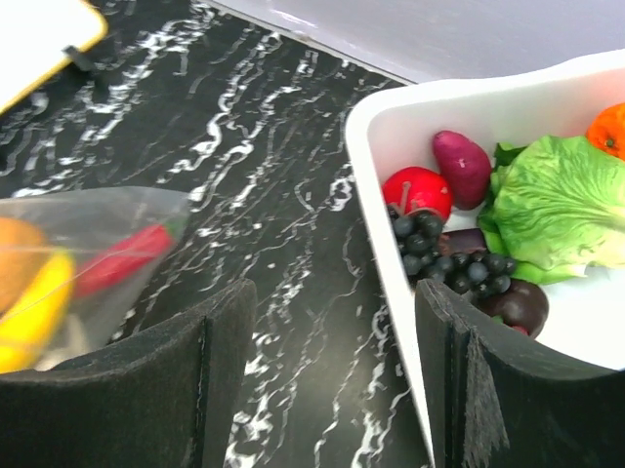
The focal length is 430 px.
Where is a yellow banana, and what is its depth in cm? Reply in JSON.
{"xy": [8, 351], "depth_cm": 31.0}
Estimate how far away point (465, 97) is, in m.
0.362
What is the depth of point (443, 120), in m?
0.378
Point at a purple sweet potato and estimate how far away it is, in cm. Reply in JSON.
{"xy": [465, 166], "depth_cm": 39.5}
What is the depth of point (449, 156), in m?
0.390
